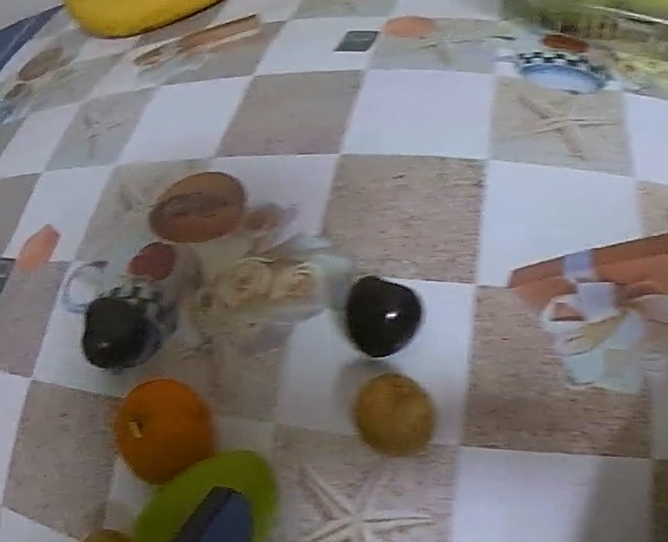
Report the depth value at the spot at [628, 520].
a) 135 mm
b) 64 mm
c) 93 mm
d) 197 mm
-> a)
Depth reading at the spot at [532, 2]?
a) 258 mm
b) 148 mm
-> a)
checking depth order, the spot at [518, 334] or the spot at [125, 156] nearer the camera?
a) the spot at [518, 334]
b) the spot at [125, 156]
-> a)
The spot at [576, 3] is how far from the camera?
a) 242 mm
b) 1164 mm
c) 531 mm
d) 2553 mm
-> a)
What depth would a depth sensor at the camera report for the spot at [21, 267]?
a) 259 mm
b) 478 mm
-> a)
